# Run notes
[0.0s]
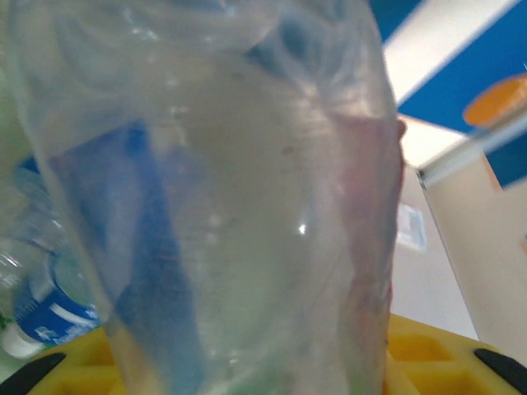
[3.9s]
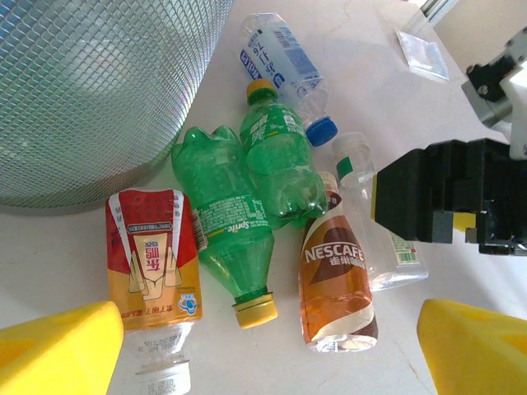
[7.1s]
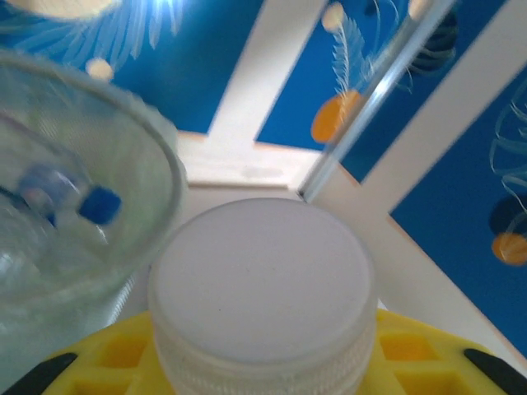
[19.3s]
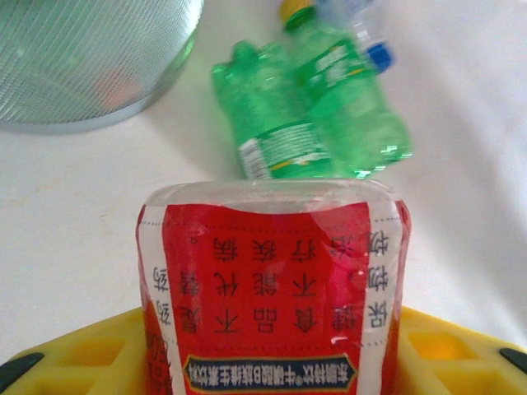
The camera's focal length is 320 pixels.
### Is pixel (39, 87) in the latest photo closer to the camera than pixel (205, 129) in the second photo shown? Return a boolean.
true

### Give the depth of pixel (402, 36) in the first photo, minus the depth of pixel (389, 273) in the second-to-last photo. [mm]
-326 millimeters

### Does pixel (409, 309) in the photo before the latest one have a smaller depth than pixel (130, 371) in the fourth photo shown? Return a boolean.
false

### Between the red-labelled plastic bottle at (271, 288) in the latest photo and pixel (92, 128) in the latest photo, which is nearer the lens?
the red-labelled plastic bottle at (271, 288) in the latest photo

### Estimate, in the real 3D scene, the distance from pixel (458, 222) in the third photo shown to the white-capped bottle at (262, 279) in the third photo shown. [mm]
763 millimeters

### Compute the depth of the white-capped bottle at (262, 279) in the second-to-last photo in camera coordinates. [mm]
61 millimeters

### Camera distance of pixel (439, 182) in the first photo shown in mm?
847 millimeters

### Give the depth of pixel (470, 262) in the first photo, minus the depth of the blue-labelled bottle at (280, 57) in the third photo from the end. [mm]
408 millimeters

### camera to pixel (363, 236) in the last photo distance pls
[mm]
56 millimeters

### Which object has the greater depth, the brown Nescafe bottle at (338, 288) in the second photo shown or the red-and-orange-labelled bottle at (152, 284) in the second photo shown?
the brown Nescafe bottle

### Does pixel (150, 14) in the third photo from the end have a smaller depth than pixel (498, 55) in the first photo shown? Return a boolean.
true

